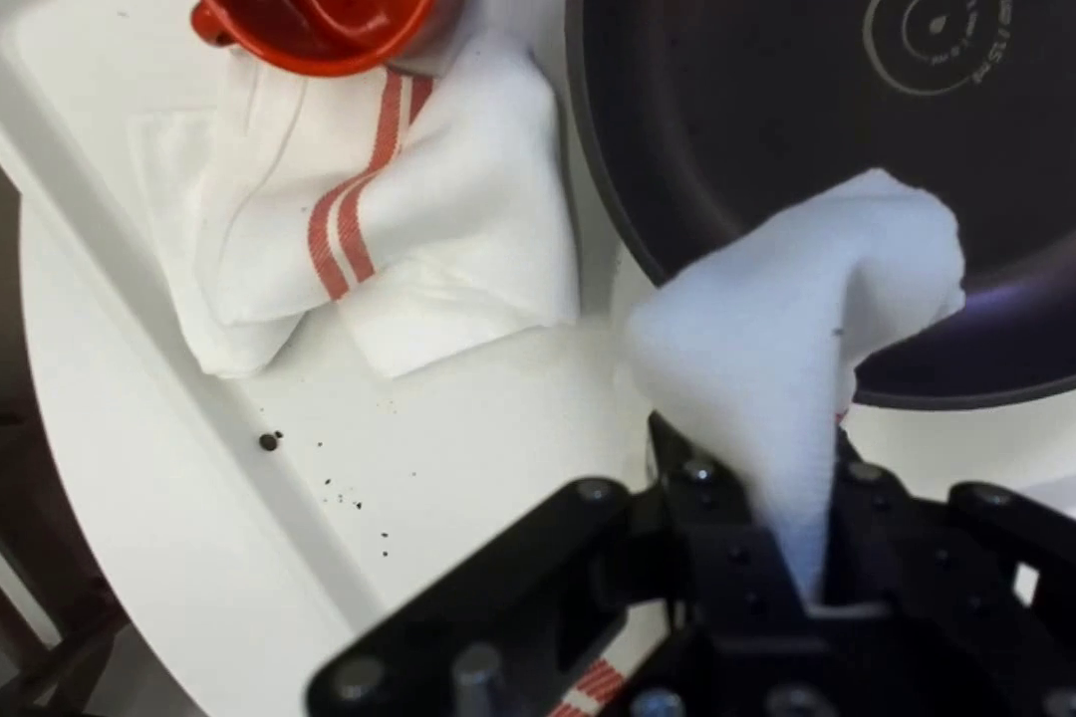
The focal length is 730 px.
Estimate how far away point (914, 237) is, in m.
0.140
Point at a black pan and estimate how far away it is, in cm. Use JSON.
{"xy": [1044, 108], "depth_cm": 32.3}
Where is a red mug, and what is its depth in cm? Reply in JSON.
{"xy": [327, 38], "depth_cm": 31.3}
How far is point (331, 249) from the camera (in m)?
0.318
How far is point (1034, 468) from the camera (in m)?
0.398
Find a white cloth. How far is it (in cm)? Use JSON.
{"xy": [747, 342], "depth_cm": 12.8}
